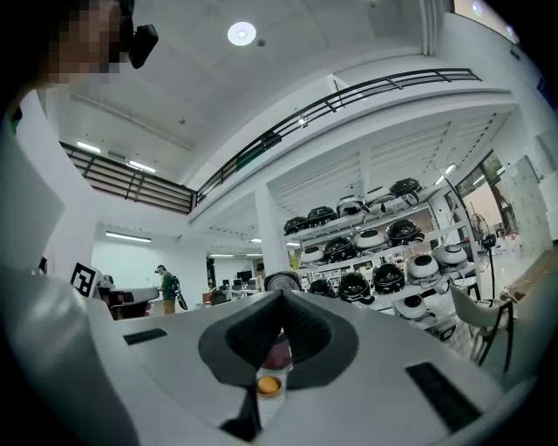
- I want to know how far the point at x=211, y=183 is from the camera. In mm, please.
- about 3167 mm
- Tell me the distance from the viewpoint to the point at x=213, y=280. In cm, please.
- about 585.7 cm
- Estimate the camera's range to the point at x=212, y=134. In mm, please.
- about 3310 mm
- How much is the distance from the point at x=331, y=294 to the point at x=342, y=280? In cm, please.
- about 23.9 cm
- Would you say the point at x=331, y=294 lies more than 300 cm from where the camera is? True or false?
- false
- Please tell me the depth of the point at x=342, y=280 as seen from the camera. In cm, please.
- about 137.3 cm
